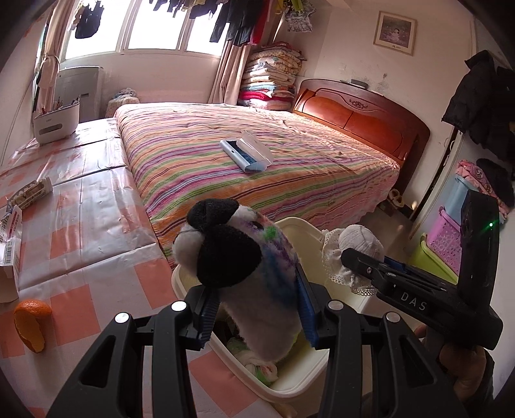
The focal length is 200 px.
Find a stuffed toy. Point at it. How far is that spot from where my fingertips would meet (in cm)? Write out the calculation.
Where the fingertips would meet: pixel (257, 270), depth ≈ 13.1 cm
Stuffed toy: pixel (237, 251), depth ≈ 8.6 cm
Forward = object depth - fingertip depth = 8.6 - 13.1 = -4.5 cm
Right of the fingertips ≈ -0.9 cm
Down from the fingertips ≈ -2.0 cm
Distance = √(forward² + right² + down²) = √((-4.5)² + (-0.9)² + (-2.0)²) = 5.0 cm
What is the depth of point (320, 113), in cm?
199.4
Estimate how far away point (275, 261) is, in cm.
9.5
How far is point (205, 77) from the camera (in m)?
2.192
